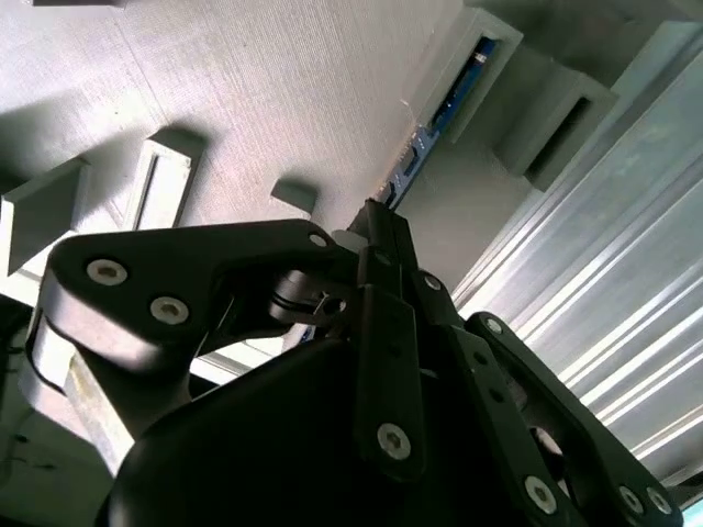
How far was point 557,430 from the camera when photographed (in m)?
0.10

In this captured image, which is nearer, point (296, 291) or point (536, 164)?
point (296, 291)

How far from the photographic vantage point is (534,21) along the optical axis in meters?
0.14

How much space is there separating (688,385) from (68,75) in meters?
0.32

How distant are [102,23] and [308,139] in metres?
0.08

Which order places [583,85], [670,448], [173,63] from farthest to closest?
[670,448], [173,63], [583,85]

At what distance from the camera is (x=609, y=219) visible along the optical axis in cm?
17.9

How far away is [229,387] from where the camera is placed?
7.2 cm

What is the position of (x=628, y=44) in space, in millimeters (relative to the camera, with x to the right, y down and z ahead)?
(92, -71, 141)

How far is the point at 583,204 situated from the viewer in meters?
0.18

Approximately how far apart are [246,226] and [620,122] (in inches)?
5.60

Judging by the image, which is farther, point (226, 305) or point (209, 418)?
point (226, 305)

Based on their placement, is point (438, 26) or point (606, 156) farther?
point (606, 156)

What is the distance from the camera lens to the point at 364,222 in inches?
5.69

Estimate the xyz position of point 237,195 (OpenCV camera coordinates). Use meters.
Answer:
(-0.045, -0.025, 0.173)

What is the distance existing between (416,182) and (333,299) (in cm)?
7.4

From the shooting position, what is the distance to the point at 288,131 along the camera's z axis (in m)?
0.16

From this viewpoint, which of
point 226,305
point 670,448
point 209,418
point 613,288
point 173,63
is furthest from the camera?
point 670,448

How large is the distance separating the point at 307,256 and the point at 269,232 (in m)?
0.01

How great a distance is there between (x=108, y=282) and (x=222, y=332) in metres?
0.03

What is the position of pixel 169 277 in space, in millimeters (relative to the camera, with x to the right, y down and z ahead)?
(-34, 3, 81)

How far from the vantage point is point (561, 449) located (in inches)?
3.89

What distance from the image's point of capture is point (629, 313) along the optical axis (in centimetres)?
20.4
